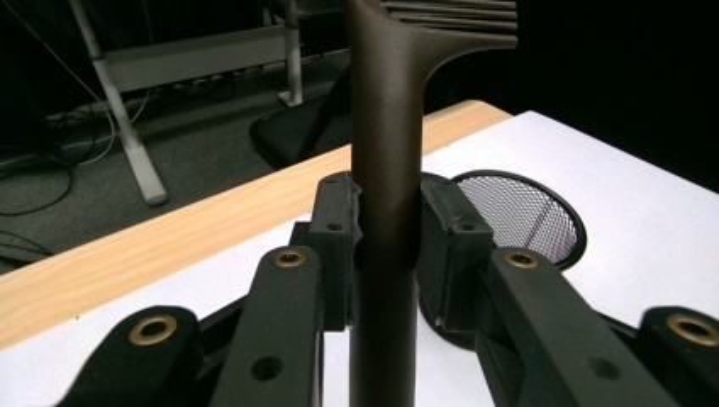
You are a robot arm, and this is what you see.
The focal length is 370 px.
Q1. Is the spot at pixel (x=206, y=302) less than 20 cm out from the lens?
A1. No.

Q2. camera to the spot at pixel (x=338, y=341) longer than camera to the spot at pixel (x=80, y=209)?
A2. No.

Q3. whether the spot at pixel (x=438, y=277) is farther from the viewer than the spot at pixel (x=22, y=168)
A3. No.

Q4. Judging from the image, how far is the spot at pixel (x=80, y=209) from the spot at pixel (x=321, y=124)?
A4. About 111.9 cm.

